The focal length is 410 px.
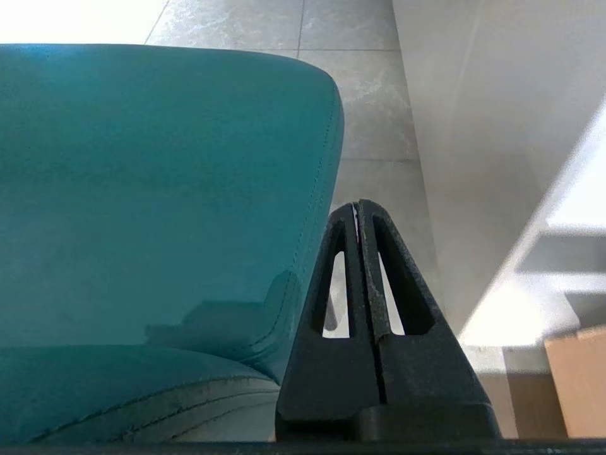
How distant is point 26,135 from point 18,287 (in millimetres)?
121

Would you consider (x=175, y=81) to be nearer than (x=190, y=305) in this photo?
No

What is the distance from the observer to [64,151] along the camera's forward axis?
0.282 metres

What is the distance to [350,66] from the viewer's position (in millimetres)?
1484

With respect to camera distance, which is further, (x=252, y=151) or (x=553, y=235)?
(x=553, y=235)

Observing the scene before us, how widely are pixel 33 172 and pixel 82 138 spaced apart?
3.8 cm

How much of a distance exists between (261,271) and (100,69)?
0.756 ft

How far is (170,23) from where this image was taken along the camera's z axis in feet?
5.788

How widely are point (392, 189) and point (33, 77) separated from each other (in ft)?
2.942

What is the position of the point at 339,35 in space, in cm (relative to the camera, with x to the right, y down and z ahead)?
(15.2, -76.9, 162.6)

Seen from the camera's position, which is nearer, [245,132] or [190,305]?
[190,305]

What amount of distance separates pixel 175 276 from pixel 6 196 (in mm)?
128

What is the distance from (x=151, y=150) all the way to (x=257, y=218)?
93 mm

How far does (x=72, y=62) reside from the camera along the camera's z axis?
0.341m

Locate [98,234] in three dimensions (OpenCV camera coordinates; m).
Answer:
(-0.119, 0.004, 0.244)

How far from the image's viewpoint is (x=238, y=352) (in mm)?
210

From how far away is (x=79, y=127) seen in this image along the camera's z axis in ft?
0.963

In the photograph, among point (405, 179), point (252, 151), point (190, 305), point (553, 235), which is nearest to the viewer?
point (190, 305)

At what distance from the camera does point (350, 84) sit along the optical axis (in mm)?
1413

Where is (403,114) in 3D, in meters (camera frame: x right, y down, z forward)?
(0.324, -0.362, 1.295)

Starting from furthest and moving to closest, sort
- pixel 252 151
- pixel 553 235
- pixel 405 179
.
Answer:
pixel 405 179, pixel 553 235, pixel 252 151

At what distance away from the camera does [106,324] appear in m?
0.218

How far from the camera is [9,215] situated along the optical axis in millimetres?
253
